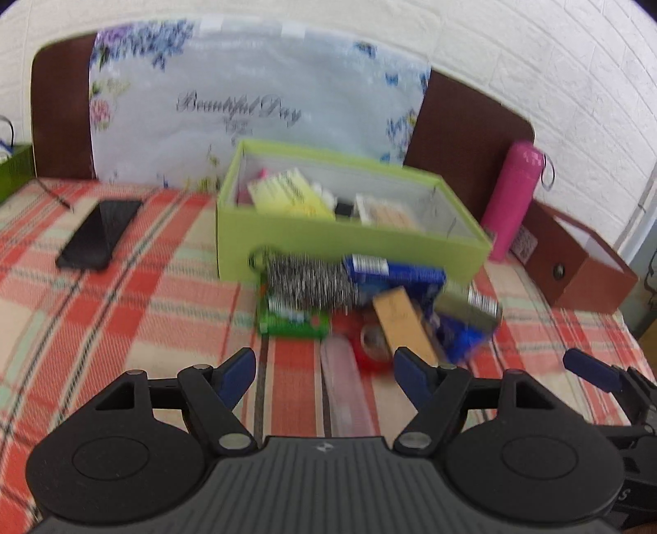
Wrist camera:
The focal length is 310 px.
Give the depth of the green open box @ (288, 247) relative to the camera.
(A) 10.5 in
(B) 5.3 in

A

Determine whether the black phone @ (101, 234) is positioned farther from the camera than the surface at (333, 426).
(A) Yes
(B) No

A

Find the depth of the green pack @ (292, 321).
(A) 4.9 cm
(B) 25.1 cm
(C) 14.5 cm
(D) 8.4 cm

B

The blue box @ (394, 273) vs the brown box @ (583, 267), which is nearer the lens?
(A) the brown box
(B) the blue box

B

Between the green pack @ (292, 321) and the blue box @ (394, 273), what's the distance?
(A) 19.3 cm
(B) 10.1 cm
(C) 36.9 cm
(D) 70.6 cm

B

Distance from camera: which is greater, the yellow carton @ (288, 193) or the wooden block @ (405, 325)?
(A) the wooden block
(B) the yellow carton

B

